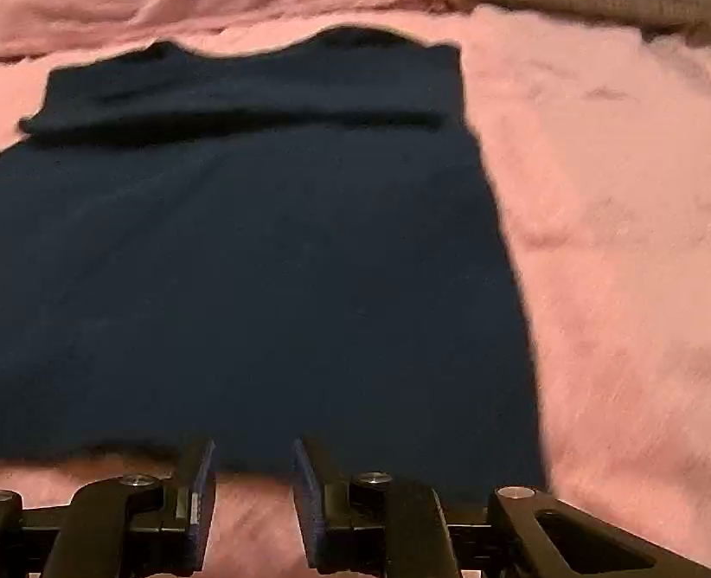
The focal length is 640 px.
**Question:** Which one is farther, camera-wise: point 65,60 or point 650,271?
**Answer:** Point 65,60.

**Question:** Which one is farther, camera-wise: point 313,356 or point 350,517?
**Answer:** Point 313,356.

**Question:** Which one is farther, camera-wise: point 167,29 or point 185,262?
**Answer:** Point 167,29.

